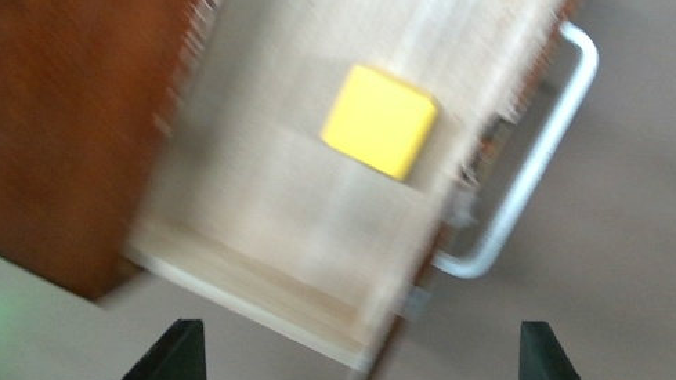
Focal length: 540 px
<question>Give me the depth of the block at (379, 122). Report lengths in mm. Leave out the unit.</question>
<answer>303</answer>
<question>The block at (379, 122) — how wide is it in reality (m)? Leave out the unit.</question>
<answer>0.057</answer>
